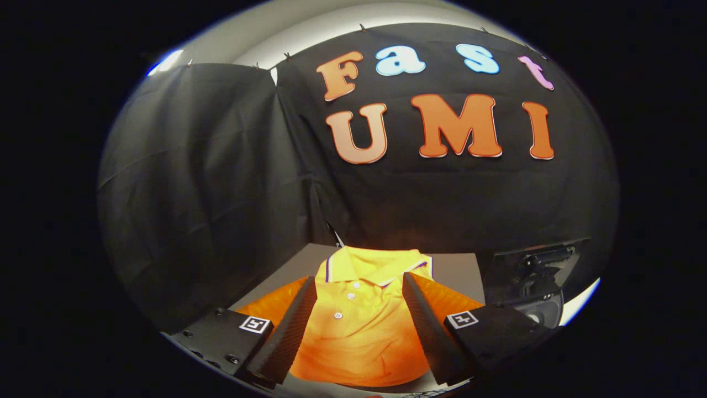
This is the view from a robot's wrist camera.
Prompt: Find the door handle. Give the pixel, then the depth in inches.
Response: I'd need a view that shows the door handle, and this one doesn't.

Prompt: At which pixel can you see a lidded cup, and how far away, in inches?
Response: I don't see any lidded cup in this image.

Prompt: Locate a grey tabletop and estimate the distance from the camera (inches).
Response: [458, 270], 11.7 in

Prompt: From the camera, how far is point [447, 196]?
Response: 29.8 in

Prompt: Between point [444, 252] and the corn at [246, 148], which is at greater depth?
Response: I'd need a view that shows the corn, and this one doesn't.

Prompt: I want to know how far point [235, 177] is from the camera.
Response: 24.5 in

